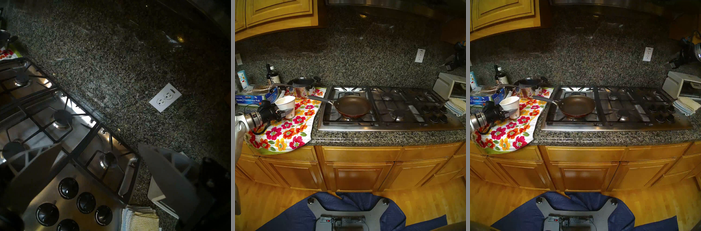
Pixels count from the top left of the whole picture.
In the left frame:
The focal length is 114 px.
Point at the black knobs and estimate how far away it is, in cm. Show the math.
Position in the image: (68, 187)
Opposite edges: (59, 193), (78, 183)
Size in pixels = sqrt((78 - 59)^2 + (193 - 183)^2) = 21 px
Physical size ≈ 6.6 cm
Distance from the camera = focal length * physical size / size in pixels = 114 * 6.6 / 21 = 35.8 cm
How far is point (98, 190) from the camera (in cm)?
38.1
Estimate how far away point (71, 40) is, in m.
0.514
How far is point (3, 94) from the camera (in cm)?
41.8
